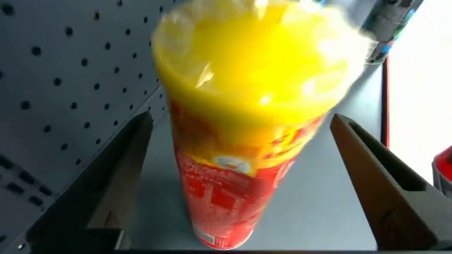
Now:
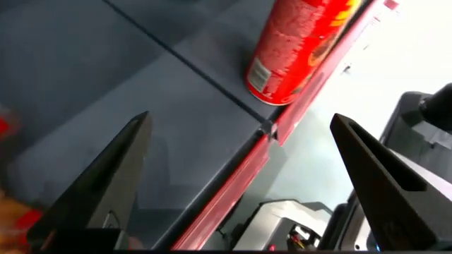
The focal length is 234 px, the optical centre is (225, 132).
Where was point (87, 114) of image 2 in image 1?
out of view
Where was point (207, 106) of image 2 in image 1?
out of view
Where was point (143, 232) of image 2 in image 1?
out of view
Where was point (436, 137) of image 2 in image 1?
out of view
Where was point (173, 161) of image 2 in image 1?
out of view
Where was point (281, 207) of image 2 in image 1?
out of view
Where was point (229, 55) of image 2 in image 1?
out of view
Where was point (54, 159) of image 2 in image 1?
out of view
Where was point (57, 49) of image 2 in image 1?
out of view
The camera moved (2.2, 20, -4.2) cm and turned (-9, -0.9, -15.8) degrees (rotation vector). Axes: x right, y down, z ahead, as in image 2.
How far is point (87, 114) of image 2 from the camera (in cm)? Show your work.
Same point in image 1: out of view, so can't triangulate
Depth ≈ 21.5 cm
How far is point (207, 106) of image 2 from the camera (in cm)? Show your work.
Same point in image 1: out of view, so can't triangulate
Depth ≈ 24.1 cm
